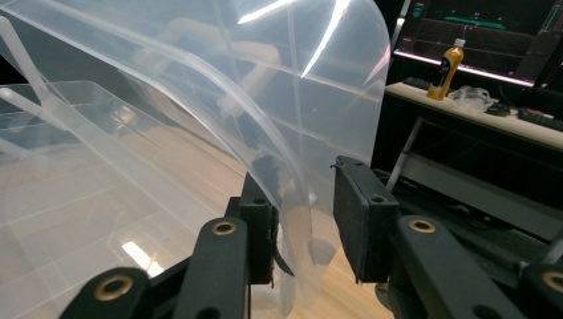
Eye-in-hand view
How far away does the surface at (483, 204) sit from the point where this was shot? 1.43m
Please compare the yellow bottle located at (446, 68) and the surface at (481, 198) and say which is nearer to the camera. the yellow bottle located at (446, 68)
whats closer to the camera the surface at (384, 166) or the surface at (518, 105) the surface at (518, 105)
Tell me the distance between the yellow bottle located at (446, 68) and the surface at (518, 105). 0.44m
